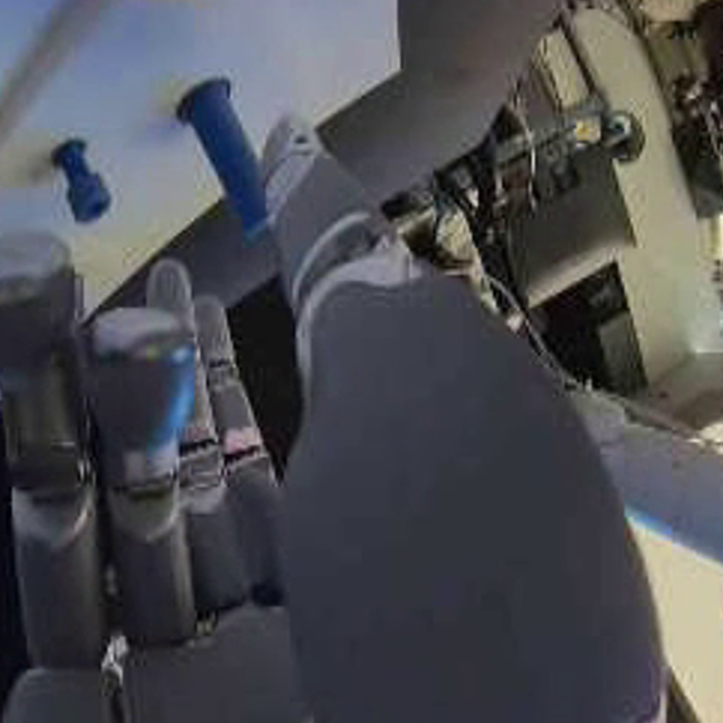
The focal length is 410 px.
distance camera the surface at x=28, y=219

Its depth is about 11.3 cm.

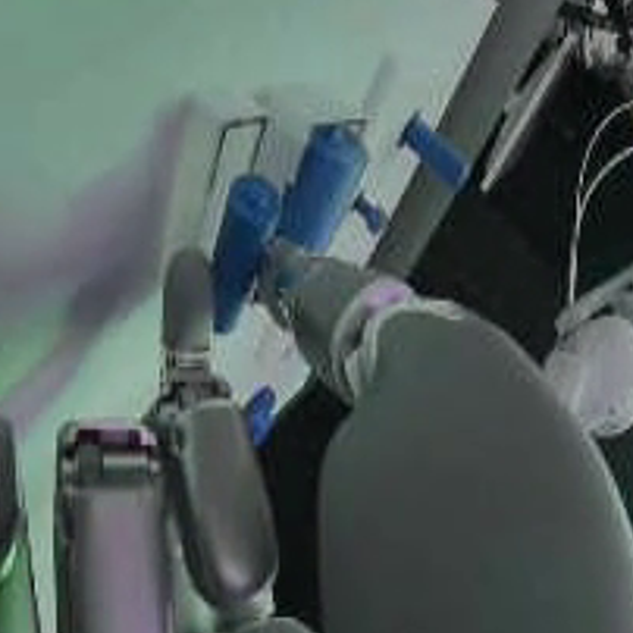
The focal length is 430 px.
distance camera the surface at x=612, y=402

Its depth is about 30.3 cm.

